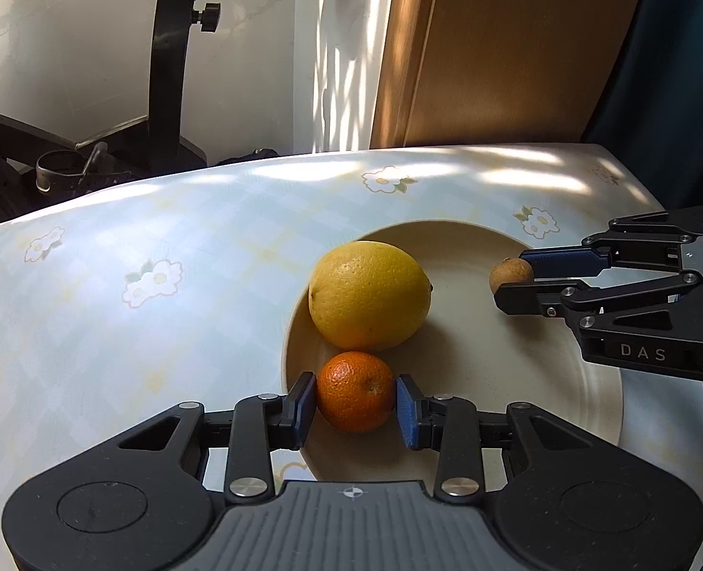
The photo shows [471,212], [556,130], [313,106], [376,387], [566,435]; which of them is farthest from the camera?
[313,106]

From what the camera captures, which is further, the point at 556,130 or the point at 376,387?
the point at 556,130

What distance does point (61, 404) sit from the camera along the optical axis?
15.5 centimetres

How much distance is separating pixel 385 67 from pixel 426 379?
31.9 centimetres

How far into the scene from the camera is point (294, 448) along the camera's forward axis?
0.336ft

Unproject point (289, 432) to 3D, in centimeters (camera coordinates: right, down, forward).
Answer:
(-1.9, 4.4, 10.1)

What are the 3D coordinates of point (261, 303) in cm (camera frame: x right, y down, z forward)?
(-5.4, 1.0, 21.2)

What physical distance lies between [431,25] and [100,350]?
367 millimetres

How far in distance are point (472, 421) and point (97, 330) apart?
0.220 meters

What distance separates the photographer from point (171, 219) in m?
0.250

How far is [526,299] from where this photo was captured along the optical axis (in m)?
0.173

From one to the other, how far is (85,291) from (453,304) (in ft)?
0.820

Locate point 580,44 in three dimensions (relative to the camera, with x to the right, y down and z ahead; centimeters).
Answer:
(27.3, -29.3, 29.3)

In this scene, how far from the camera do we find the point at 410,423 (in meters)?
0.109

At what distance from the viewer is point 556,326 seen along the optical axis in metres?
0.207

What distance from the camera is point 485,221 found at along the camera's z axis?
274mm

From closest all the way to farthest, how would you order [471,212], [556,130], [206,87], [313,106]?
[471,212], [556,130], [313,106], [206,87]

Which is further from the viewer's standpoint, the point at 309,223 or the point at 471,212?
the point at 471,212

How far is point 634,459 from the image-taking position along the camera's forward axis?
5.3 centimetres

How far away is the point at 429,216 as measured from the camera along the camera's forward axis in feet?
0.886

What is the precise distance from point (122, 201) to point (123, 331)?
5.39 inches

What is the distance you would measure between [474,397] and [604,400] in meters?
0.084

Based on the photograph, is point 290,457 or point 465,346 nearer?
point 290,457
